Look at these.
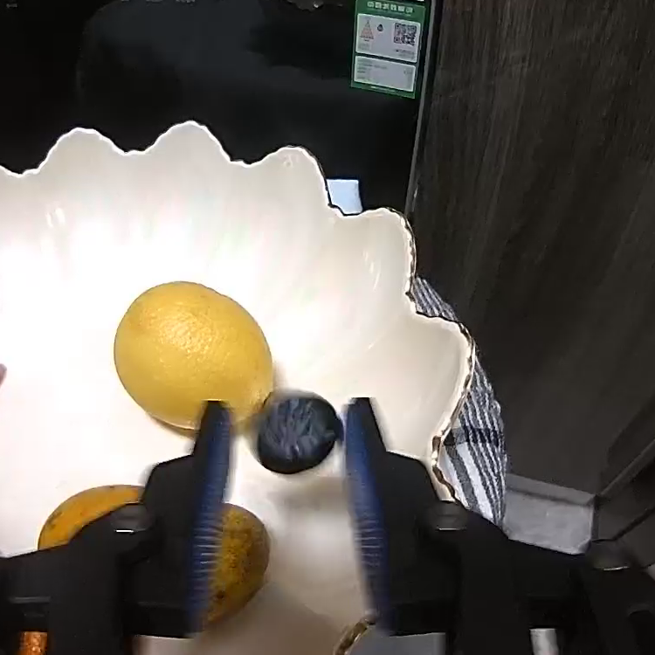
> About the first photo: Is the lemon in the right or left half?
left
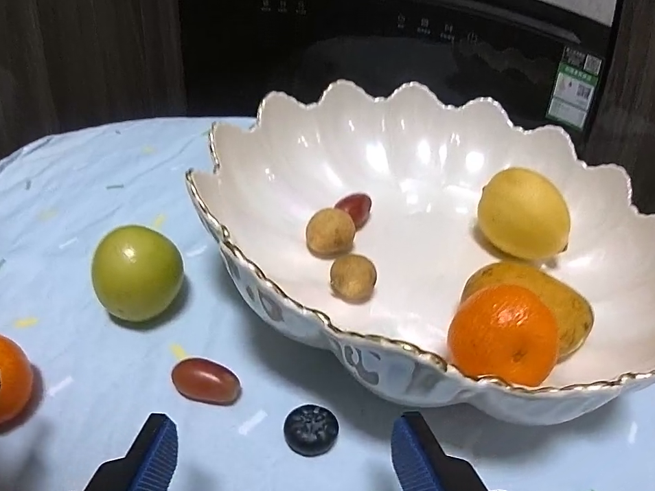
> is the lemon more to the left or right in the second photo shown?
right
